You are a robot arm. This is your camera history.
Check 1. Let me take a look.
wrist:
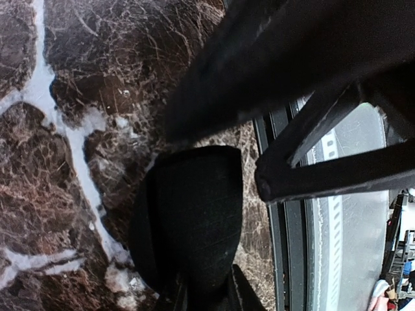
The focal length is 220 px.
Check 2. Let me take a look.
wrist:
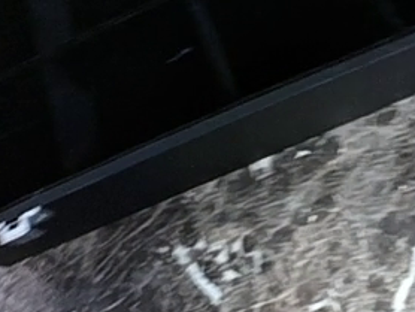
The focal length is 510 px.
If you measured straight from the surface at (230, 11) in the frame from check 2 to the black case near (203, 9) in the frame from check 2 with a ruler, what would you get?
18mm
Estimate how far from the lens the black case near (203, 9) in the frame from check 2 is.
252mm
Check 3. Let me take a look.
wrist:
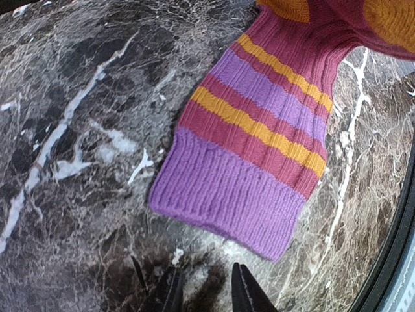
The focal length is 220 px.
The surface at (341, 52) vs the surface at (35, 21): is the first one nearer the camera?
no
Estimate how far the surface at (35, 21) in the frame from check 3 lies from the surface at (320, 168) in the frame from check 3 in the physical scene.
204mm
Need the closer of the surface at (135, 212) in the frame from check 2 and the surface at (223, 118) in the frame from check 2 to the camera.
the surface at (223, 118) in the frame from check 2
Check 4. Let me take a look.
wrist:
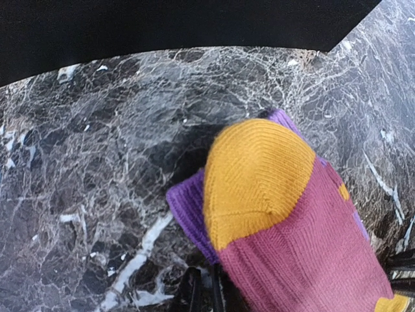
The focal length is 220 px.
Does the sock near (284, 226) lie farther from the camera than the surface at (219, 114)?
no
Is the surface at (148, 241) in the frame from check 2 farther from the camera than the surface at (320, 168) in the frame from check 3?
yes
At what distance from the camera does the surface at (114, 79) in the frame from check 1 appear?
86mm
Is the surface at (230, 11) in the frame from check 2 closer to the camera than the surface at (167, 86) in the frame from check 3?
no
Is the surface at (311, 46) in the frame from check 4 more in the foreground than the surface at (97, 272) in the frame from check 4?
no
